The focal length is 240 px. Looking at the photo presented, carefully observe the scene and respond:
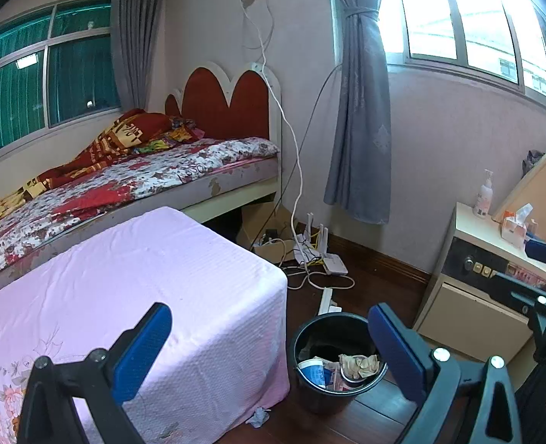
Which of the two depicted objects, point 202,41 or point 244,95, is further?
point 202,41

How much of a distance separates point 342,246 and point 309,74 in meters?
0.907

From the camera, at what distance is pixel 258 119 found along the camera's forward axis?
4.060ft

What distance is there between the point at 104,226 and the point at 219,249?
478mm

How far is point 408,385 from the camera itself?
62 mm

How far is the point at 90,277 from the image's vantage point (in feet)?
1.336

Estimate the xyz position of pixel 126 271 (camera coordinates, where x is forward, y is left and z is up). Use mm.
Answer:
(431, 320, -103)

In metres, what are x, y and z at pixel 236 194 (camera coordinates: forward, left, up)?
(1.115, 0.174, 0.134)

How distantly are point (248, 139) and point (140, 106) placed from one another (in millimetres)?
1413

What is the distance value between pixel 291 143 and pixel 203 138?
2.387 feet

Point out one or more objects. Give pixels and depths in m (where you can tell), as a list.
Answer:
- black trash bucket (332, 364): 0.551 m
- pink-covered table (140, 282): 0.401 m
- bed (121, 176)

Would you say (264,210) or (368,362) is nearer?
(368,362)

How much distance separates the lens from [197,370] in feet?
0.966

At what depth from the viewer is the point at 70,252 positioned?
19.28 inches

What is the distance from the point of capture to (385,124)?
2.388 ft

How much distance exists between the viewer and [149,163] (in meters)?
1.061

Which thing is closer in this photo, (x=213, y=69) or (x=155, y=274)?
(x=155, y=274)

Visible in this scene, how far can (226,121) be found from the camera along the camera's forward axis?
1404mm
